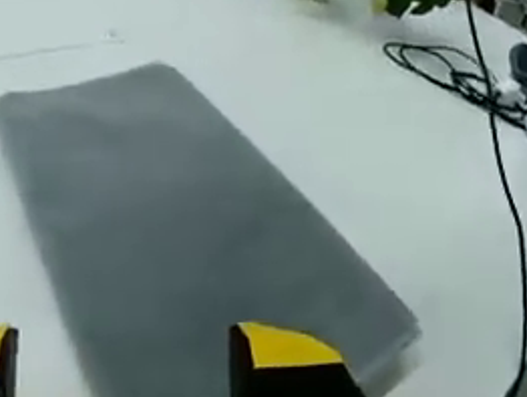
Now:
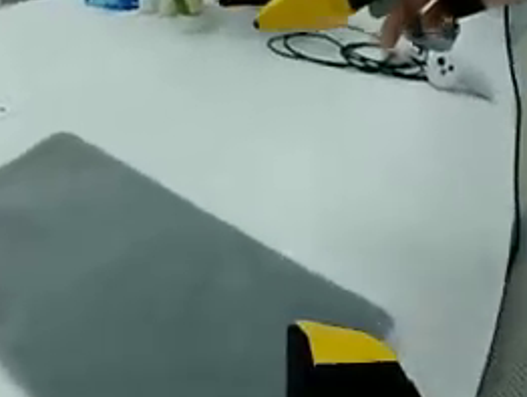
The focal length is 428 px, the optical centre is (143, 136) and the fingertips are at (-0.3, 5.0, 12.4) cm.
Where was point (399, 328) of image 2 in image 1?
[424, 337]
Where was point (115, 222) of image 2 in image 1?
[187, 153]
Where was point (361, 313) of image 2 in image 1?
[390, 309]
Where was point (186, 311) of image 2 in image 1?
[229, 249]
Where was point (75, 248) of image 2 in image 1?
[145, 164]
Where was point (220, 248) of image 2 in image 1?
[279, 204]
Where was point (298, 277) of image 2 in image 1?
[345, 254]
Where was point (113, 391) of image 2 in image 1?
[136, 302]
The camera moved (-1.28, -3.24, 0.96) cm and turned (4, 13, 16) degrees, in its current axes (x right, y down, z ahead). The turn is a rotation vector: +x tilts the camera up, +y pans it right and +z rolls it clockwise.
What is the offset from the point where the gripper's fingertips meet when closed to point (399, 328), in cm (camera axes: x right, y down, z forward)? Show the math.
Match in image 1: (424, 337)
Lens distortion: too large to triangulate
Depth by eye ≈ 24.5 cm
Right of the camera ≈ 18.5 cm
Down from the camera ≈ 13.7 cm
Offset = (right, down, depth) - fingertips = (18.5, 13.7, 24.5) - (-0.3, 5.0, 12.4) = (18.8, 8.7, 12.1) cm
If I closed now, would that point be between the fingertips? no
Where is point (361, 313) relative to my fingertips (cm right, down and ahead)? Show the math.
Match in image 1: (390, 309)
Lens distortion: too large to triangulate
Depth by eye ≈ 26.2 cm
Right of the camera ≈ 15.8 cm
Down from the camera ≈ 12.8 cm
Offset = (right, down, depth) - fingertips = (15.8, 12.8, 26.2) - (-0.3, 5.0, 12.4) = (16.1, 7.8, 13.8) cm
If I closed now, would that point be between the fingertips? no
